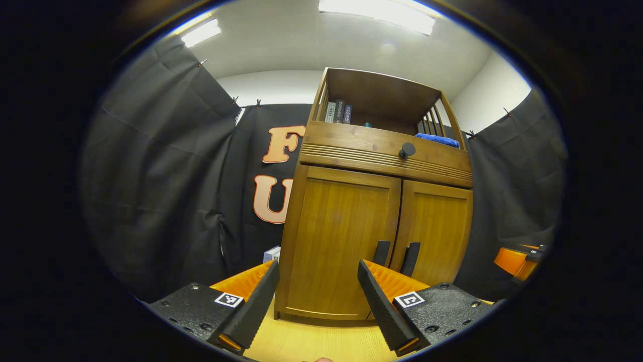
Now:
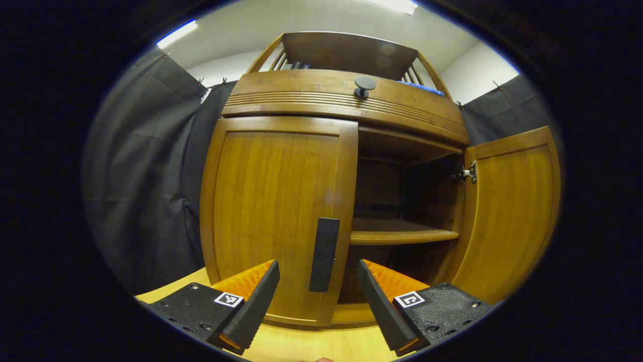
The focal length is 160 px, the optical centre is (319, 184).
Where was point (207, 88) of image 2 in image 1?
[240, 108]
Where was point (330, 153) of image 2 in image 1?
[383, 200]
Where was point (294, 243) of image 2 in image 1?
[356, 258]
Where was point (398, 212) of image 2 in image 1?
hidden
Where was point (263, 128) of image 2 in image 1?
[337, 179]
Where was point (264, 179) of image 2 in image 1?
[340, 216]
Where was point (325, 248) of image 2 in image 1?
[379, 259]
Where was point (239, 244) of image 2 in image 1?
[315, 260]
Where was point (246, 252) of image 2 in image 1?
[319, 266]
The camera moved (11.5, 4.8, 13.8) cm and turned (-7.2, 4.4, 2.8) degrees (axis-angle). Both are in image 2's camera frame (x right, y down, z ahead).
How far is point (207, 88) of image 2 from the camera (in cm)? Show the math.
Same point in image 1: (240, 108)
Lens distortion: too large to triangulate
Depth by eye ≈ 84.4 cm
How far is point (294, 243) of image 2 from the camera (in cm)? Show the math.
Same point in image 1: (356, 258)
Lens distortion: too large to triangulate
Depth by eye ≈ 25.1 cm
